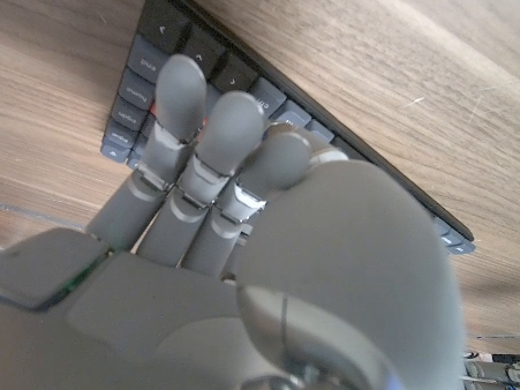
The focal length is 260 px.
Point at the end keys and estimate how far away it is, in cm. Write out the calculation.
Location: (152, 58)
Edge pixels: (136, 73), (153, 47)
Span in the image = √((153 − 136)² + (73 − 47)²) = 31 px
True span ≈ 1.5 cm
Distance = focal length × true span / span in the image = 260 × 1.5 / 31 = 12.6 cm
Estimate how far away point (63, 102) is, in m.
0.18
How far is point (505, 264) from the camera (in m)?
0.28
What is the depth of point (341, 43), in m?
0.12
